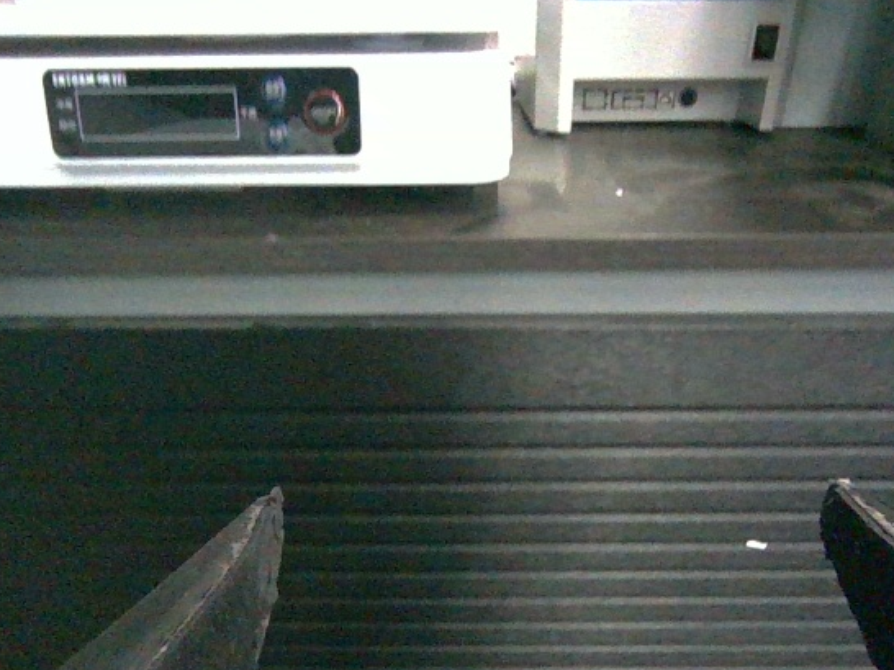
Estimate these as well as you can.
From the end effector fingertips to the white box-shaped machine at x=668, y=49 it is 41.6 centimeters.
